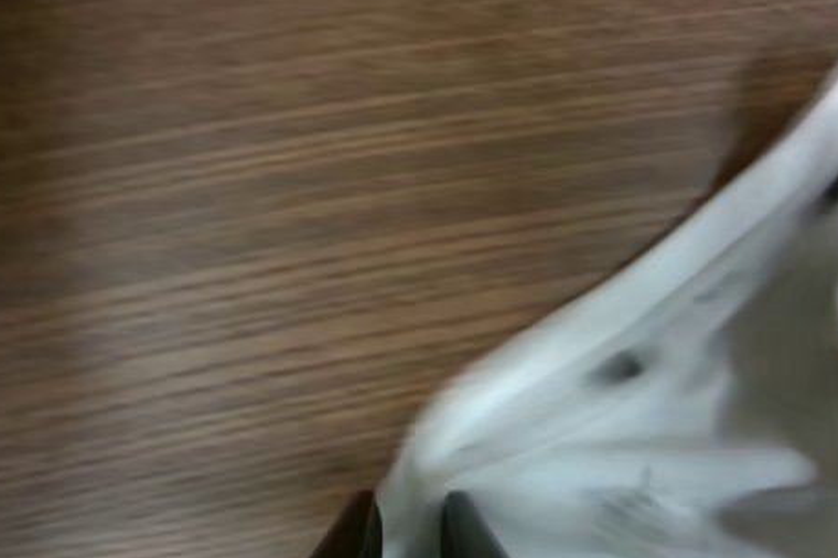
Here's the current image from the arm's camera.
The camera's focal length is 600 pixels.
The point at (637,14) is 0.0cm above the table.
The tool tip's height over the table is 1.7cm.
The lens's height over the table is 11.0cm.
